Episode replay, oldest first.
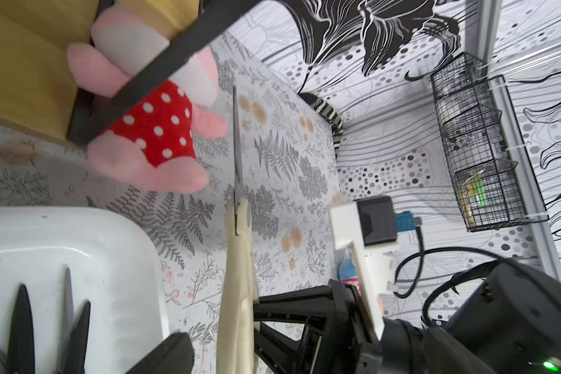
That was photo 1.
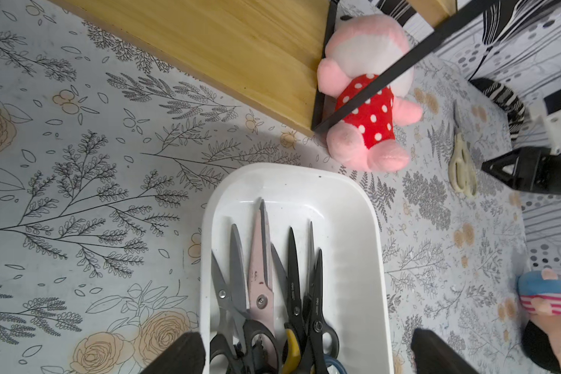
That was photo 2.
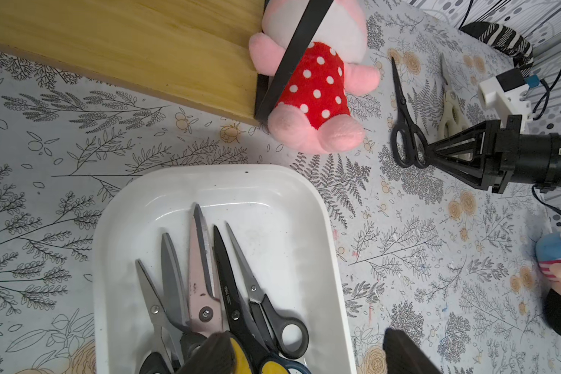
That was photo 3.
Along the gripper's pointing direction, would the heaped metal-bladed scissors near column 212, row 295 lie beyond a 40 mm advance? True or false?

True

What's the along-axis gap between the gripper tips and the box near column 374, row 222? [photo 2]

151 mm

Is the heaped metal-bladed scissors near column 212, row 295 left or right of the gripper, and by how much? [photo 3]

80 mm to the left

